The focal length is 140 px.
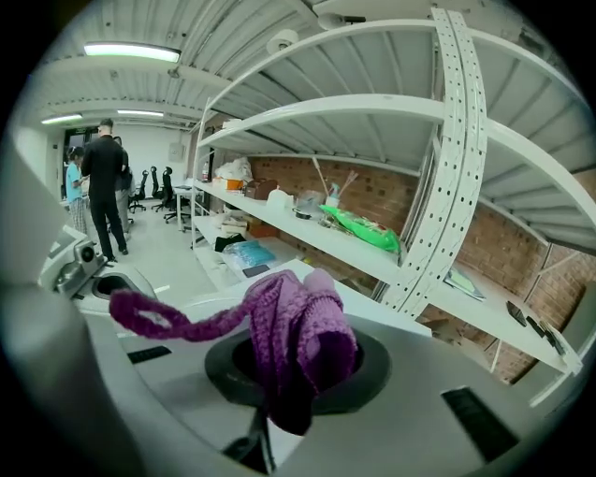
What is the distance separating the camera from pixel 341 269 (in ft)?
3.658

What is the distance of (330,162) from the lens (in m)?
1.025

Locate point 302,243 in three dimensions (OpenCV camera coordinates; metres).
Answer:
(0.044, 0.049, 1.326)

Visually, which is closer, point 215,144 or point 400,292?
point 400,292

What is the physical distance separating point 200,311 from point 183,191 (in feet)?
9.983

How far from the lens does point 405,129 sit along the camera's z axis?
0.337 m

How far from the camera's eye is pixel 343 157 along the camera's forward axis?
872 millimetres

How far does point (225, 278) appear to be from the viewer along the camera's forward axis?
3.825ft

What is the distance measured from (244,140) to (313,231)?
101.5 centimetres

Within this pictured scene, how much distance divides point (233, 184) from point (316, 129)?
2.273 feet

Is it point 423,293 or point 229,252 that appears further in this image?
point 229,252

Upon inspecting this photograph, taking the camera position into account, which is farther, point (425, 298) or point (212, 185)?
point (212, 185)

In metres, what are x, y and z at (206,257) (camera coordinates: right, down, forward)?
(-1.024, 0.212, 1.410)

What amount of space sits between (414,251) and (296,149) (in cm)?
112.4

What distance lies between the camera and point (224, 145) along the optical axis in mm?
1148

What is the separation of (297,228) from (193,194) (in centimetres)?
158.3

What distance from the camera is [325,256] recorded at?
1.195 m

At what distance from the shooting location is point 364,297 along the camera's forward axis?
0.742 ft

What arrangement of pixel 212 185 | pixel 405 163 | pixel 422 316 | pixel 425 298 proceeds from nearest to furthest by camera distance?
pixel 425 298 → pixel 405 163 → pixel 422 316 → pixel 212 185

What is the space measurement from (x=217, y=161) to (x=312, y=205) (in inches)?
89.68

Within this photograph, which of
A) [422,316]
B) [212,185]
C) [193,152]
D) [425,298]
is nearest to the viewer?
[425,298]

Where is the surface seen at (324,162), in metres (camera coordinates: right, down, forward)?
(0.212, -0.623, 1.058)

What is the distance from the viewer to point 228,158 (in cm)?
200.1
